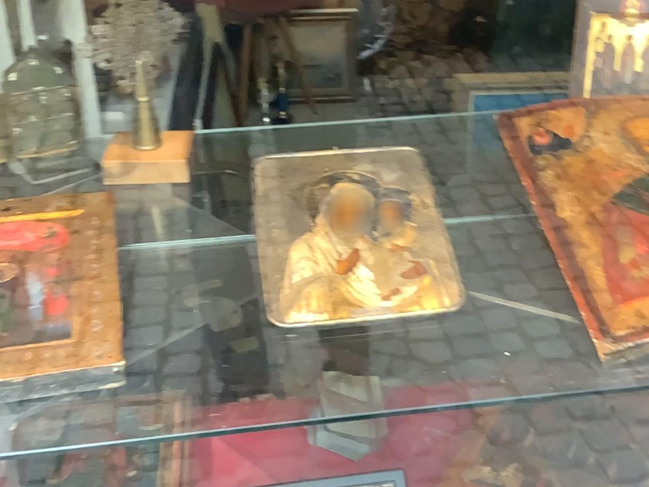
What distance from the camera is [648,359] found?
936mm

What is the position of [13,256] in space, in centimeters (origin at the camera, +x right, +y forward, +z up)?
(-34, 103, -1)

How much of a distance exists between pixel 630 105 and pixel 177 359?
0.48 m

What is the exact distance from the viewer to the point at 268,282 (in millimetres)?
819

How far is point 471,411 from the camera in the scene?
914mm

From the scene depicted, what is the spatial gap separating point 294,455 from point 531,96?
40cm

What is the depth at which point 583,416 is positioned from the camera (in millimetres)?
936

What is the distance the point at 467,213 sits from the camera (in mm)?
785

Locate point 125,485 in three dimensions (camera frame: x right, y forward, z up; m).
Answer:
(-0.20, 0.95, -0.25)

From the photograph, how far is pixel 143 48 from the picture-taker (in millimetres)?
673

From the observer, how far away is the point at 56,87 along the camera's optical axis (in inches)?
26.6

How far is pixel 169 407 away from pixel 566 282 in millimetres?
391

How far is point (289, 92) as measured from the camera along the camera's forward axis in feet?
2.31

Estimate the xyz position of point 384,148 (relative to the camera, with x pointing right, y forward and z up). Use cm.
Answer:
(5, 74, 8)

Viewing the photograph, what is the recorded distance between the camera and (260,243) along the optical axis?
0.78 m
